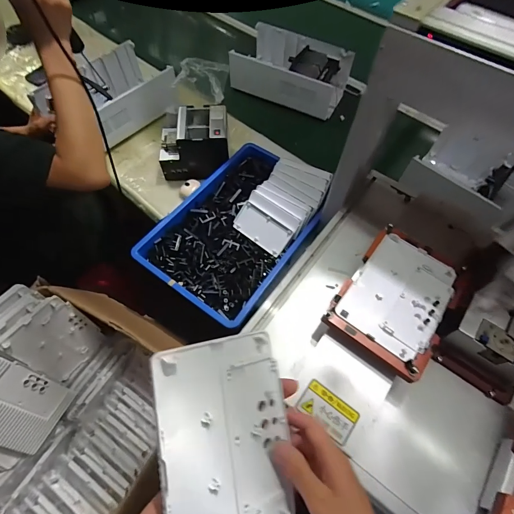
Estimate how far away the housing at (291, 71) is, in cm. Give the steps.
Edge pixels: (228, 52), (343, 92)
Actual size: about 39.6 cm
Size in pixels = sqrt((343 - 228)^2 + (92 - 52)^2) = 122 px
Focal length: about 320 px
Depth = focal length * actual size / size in pixels = 320 * 39.6 / 122 = 103.9 cm
